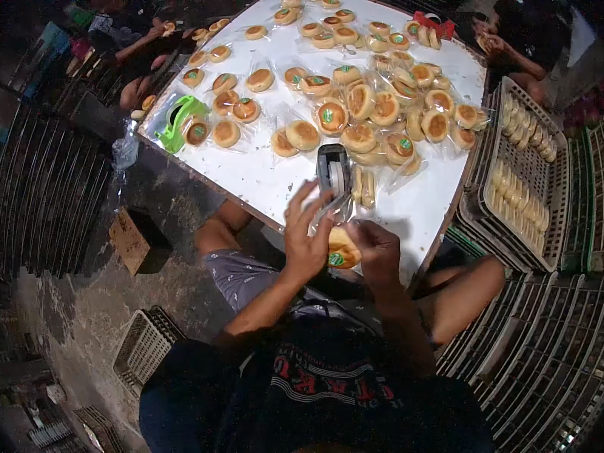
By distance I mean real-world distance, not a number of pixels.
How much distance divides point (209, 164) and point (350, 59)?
23.53 inches

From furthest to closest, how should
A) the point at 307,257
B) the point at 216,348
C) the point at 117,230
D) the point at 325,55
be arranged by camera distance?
the point at 216,348 → the point at 117,230 → the point at 325,55 → the point at 307,257

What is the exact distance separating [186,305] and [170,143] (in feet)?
2.186

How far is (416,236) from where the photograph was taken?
56.5 centimetres

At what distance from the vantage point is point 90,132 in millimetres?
855

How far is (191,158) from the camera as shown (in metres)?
0.673

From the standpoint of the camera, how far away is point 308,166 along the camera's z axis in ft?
2.041

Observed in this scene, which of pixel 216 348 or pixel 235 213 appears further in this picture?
pixel 216 348

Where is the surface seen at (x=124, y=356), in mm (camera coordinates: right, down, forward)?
(-911, 671, 786)

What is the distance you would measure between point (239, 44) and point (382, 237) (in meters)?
0.893

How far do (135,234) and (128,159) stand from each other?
1.669 feet

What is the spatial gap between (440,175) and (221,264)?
25.77 inches

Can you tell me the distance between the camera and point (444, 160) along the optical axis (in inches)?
22.28

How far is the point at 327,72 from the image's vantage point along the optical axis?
25.21 inches

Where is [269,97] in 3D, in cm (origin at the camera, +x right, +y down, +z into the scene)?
(-10.2, -40.8, 64.9)

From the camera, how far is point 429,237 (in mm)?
559

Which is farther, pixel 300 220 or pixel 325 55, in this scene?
pixel 325 55

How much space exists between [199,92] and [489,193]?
990 millimetres

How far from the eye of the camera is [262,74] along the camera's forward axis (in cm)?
63.6

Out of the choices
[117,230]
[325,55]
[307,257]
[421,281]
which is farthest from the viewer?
[117,230]

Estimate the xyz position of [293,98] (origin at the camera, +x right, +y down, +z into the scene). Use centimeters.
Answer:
(-2.4, -39.3, 63.3)

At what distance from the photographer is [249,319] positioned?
1.200ft
